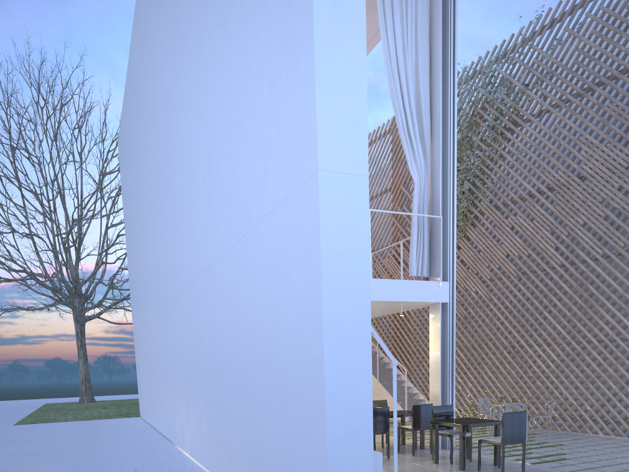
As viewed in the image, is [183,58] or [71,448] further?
[71,448]

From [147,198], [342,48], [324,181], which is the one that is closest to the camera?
[324,181]

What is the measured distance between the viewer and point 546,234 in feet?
18.6

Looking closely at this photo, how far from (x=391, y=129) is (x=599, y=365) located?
4.67 metres

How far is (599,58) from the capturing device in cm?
565

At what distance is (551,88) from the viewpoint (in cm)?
605

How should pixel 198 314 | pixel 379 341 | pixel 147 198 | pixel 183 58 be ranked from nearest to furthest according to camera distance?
pixel 379 341, pixel 198 314, pixel 183 58, pixel 147 198

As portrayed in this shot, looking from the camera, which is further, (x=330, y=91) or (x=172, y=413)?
(x=172, y=413)

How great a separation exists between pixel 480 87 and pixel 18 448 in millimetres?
6442

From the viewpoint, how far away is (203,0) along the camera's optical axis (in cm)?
348

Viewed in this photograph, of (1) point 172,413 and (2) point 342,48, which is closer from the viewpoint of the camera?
(2) point 342,48

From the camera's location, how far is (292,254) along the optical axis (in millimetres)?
2083

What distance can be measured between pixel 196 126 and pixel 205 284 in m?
0.95

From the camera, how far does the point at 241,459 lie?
105 inches

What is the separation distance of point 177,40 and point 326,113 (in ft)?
8.58

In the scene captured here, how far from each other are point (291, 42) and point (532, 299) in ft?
14.4

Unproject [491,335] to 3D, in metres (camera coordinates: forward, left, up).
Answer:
(6.00, -2.07, -1.09)

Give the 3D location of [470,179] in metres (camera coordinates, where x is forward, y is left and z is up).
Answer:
(6.82, -1.86, 0.61)

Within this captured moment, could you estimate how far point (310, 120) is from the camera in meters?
1.98

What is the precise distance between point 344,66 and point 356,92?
0.08m

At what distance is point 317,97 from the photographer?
6.42 ft

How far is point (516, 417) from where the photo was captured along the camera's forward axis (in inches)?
121

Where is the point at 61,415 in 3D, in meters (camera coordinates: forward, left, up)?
(9.34, 4.87, -3.21)
